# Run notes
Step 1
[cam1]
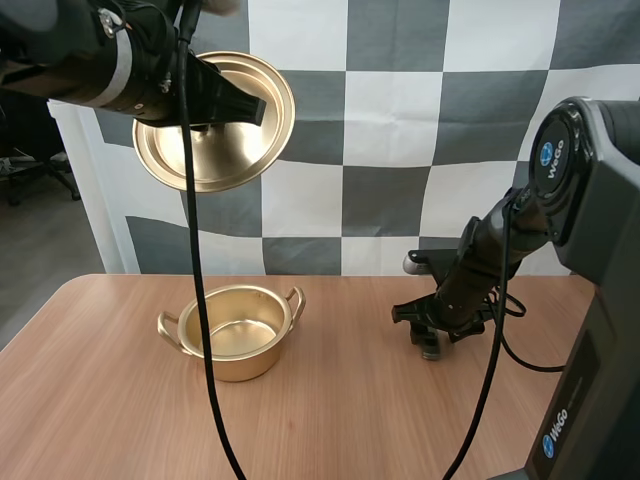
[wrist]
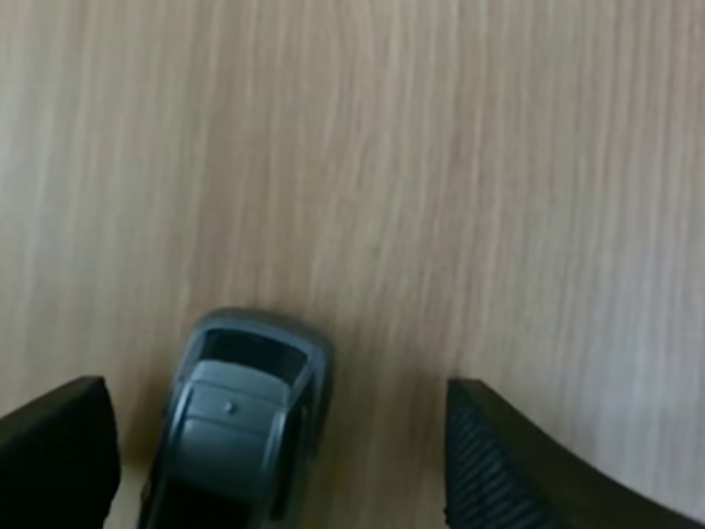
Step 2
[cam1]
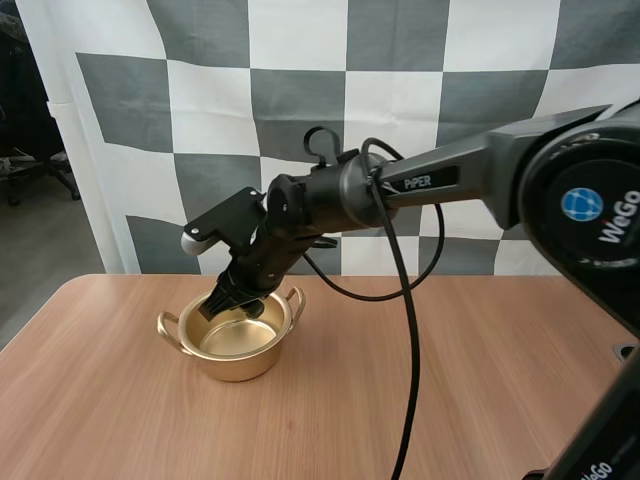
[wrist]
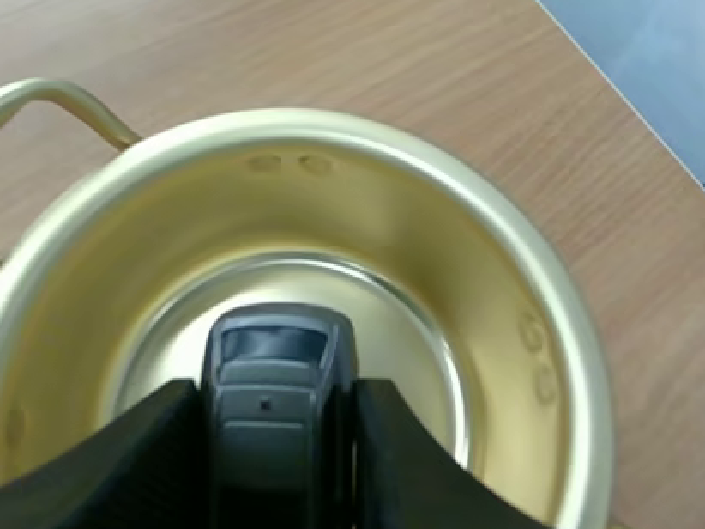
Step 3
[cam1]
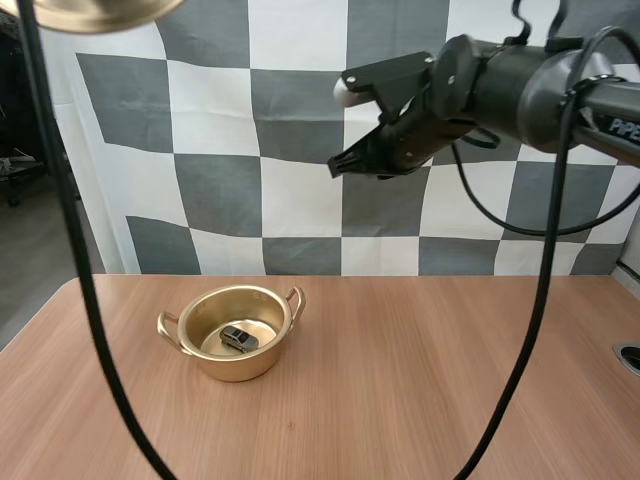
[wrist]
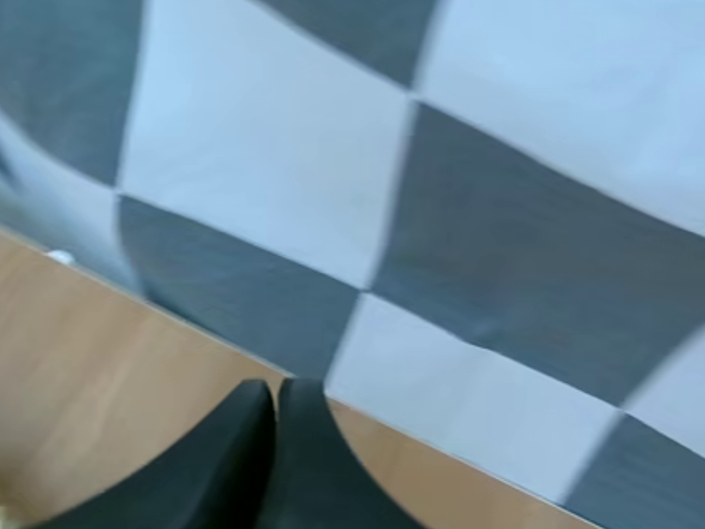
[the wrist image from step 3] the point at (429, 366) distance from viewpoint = 39.2 centimetres
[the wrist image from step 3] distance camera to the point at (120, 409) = 39.8 centimetres
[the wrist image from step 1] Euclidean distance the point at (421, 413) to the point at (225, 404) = 3.8 centimetres
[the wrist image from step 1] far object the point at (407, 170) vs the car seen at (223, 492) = the point at (407, 170)
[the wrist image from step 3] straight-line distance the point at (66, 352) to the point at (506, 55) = 32.1 centimetres
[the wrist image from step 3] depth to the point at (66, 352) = 41.2 centimetres
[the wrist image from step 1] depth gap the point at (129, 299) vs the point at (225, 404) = 2.1 centimetres
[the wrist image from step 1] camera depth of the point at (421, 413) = 12.3 centimetres
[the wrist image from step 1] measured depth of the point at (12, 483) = 8.7 centimetres
